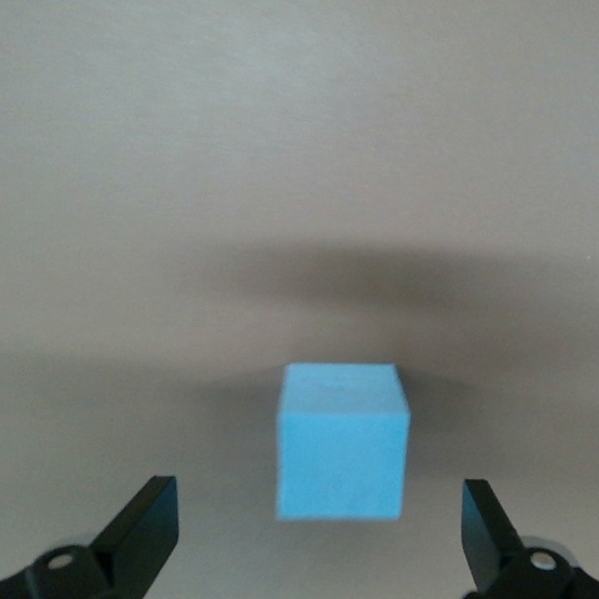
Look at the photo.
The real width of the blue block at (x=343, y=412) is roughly 5.4 centimeters.
